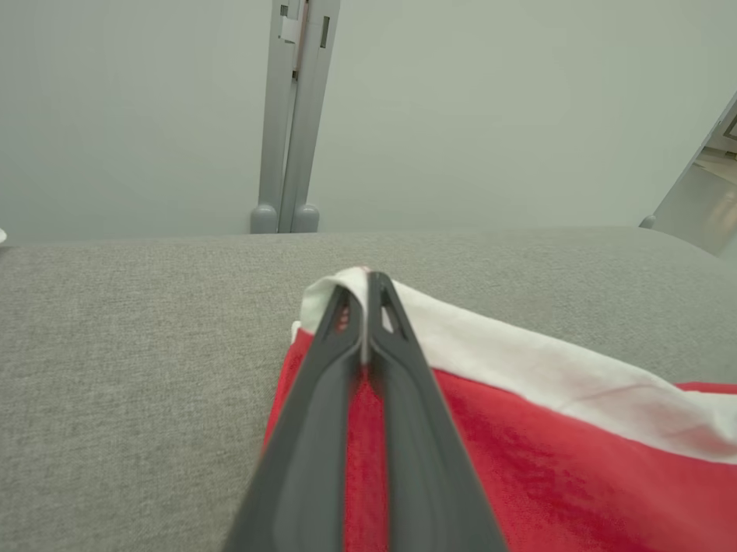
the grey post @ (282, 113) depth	19.6 inches
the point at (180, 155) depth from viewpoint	18.7 inches
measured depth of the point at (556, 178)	30.3 inches
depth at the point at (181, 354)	6.8 inches
